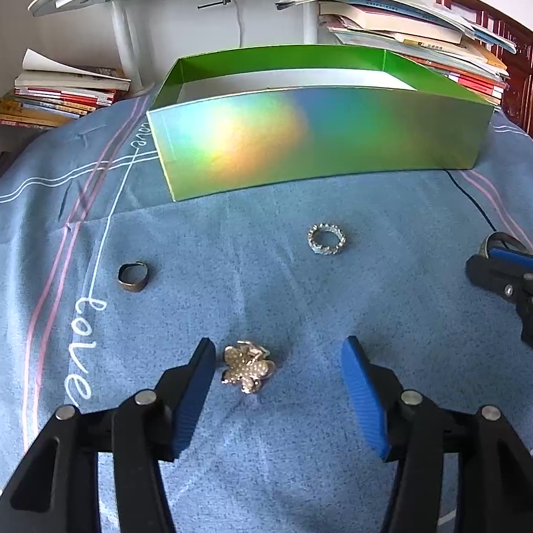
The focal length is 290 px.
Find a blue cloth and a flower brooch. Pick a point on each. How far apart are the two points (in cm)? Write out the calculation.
Blue cloth: at (370, 301), depth ~ 14.2 cm
Flower brooch: at (248, 368), depth ~ 11.8 cm
Gap across the image ~ 6.6 cm
Depth gap = 14.2 - 11.8 = 2.4 cm
Total distance = sqrt(gap across the image**2 + depth gap**2) = sqrt(6.6**2 + 2.4**2) = 7.0 cm
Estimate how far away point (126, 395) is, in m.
0.114
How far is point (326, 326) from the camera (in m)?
0.135
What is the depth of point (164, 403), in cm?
7.2
